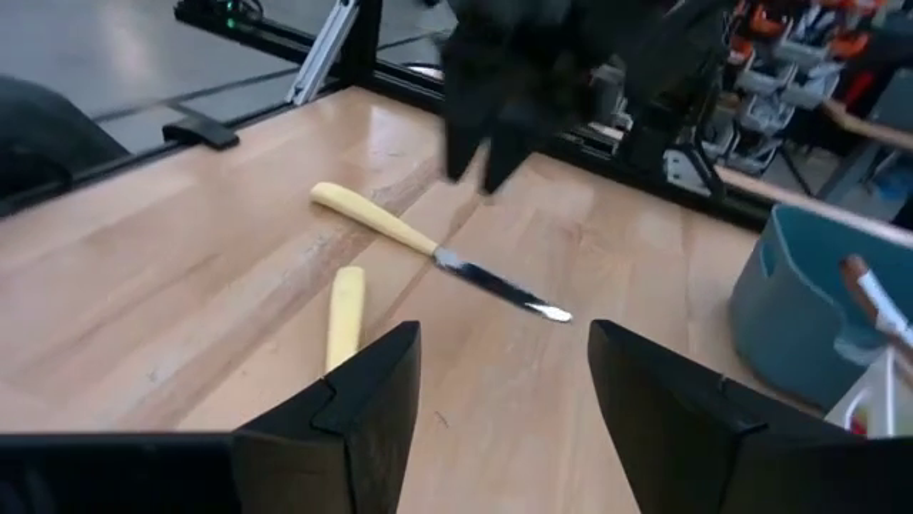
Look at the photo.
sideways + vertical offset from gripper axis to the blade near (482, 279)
To line the gripper up with the blade near (482, 279) in its own frame, it should move 0.006 meters right and 0.072 meters down.
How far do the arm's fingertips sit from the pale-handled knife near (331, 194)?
The fingertips are 0.271 meters from the pale-handled knife near (331, 194).
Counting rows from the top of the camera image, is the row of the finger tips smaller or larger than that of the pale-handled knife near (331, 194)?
The row number is larger for the finger tips.
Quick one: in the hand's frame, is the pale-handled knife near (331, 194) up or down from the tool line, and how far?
The up/down offset of the pale-handled knife near (331, 194) from the tool axis, in the end effector's frame, is 0.022 meters down.
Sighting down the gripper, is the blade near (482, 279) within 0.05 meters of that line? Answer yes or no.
no
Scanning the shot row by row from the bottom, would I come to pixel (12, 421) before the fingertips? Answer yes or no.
Yes.
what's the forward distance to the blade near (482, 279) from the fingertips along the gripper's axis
The blade near (482, 279): 0.204 meters.
